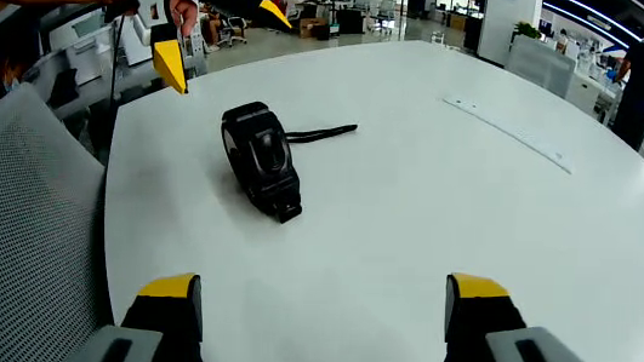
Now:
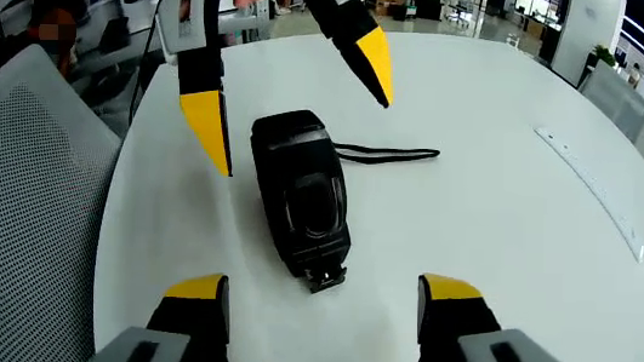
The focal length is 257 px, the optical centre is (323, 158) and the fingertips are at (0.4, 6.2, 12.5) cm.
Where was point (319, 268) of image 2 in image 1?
[282, 202]
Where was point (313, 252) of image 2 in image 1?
[275, 187]
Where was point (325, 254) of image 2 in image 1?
[283, 189]
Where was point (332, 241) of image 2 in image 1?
[286, 178]
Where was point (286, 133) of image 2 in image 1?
[246, 112]
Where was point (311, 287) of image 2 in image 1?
[279, 218]
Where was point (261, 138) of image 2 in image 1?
[231, 118]
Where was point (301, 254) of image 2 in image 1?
[267, 190]
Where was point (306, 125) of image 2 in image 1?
[258, 107]
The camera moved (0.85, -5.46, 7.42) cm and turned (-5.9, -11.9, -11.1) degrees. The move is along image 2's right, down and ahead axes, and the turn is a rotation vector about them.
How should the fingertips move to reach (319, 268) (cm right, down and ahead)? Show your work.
Match in image 1: (282, 202)
Lens distortion: too large to triangulate
Depth by eye ≈ 14.2 cm
Right of the camera ≈ -0.3 cm
Down from the camera ≈ 6.6 cm
From the fingertips = (right, down, depth) − fingertips = (-0.3, 6.6, 14.2) − (0.4, 6.2, 12.5) = (-0.7, 0.4, 1.7) cm
Between the fingers? no
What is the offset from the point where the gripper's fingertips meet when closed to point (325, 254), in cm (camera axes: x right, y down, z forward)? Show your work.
Match in image 1: (283, 189)
Lens distortion: small
Corrected for the turn = (283, 189) rotated by (5.9, 11.9, 11.1) degrees = (334, 159)
Shift in y = 159 − 254 = -95 px
Pixels from centre = 159 − 158 = 1 px
Depth = (focal length × move down − pixels from centre × move ahead) ÷ shift = (257 × (-5.46) − 1 × 7.42) ÷ (-95) = (-1403.22 − 7.42) ÷ (-95) = -1410.64 ÷ (-95) = 14.8 cm
Right of the camera ≈ 0.1 cm
Down from the camera ≈ 5.9 cm
From the fingertips = (right, down, depth) − fingertips = (0.1, 5.9, 14.8) − (0.4, 6.2, 12.5) = (-0.3, -0.3, 2.3) cm
Between the fingers? no
